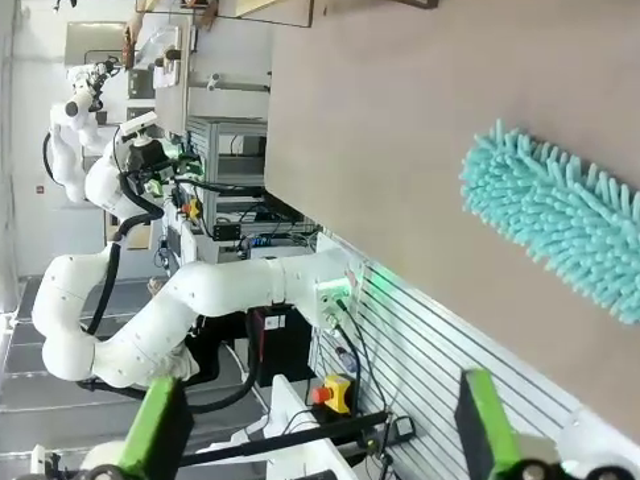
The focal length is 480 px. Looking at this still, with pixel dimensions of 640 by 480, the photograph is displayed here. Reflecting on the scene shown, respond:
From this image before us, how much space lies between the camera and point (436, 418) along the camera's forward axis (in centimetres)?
85.6

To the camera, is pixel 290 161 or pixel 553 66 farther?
pixel 290 161

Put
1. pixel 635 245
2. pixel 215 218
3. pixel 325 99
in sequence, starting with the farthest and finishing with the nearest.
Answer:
pixel 215 218
pixel 325 99
pixel 635 245

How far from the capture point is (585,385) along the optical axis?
0.42m

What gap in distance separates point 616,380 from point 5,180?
246.35 inches

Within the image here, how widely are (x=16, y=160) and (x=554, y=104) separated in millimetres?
6309

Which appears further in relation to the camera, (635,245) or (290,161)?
(290,161)

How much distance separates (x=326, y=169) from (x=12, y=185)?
19.149 feet

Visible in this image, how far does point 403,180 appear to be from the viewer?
701mm

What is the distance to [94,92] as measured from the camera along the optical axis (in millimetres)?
1898

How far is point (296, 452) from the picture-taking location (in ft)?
3.76

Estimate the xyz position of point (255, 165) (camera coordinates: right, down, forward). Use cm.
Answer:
(-39.8, -46.4, 292.4)

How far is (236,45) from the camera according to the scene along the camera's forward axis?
13.364 ft

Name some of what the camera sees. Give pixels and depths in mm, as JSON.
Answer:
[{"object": "teal duster", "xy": [582, 235], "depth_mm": 408}]

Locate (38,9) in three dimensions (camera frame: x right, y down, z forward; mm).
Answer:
(-3463, -2937, 4772)

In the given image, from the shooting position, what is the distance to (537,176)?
0.46 m

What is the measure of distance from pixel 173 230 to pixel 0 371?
269.7cm

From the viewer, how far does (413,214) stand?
683mm
